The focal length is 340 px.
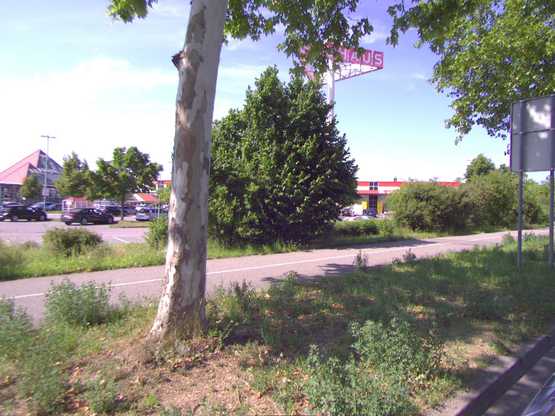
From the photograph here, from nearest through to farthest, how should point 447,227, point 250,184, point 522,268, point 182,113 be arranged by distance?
point 182,113, point 522,268, point 250,184, point 447,227

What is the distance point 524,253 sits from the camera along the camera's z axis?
33.0 ft

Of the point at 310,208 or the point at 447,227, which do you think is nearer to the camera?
the point at 310,208

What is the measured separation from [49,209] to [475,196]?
64.0 metres

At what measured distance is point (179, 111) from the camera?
3.20m

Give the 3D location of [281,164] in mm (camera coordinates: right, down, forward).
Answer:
(144, -1571, 12976)

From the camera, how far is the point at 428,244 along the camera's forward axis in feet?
46.7

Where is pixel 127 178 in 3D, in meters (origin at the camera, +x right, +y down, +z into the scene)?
(-13.04, -2.51, 30.32)

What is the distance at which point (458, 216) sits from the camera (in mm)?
22953

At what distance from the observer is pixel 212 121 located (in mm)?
3314

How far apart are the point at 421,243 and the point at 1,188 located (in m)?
91.1

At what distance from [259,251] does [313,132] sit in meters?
6.14

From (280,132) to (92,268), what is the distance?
26.7 feet

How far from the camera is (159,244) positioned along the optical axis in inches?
410

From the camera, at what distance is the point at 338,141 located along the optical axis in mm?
13324

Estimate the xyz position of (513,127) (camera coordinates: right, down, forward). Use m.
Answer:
(5.92, -1.95, 8.43)

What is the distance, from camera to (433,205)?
64.4 ft

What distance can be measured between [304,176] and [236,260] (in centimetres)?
451

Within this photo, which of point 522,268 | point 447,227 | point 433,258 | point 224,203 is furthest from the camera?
point 447,227

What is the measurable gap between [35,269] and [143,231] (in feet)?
11.7

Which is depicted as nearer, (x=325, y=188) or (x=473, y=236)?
(x=325, y=188)

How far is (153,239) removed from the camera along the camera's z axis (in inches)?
424

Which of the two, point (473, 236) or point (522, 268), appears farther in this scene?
point (473, 236)
